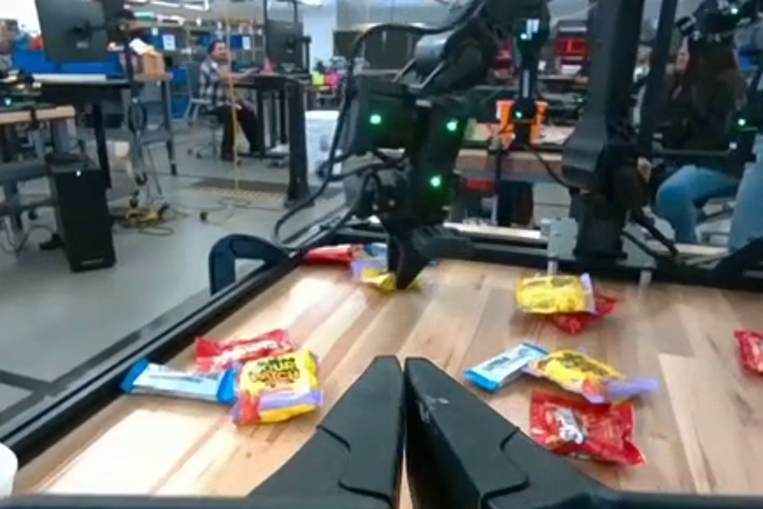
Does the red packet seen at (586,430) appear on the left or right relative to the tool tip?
Should be right.
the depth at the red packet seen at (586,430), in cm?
That's 38.5 centimeters.
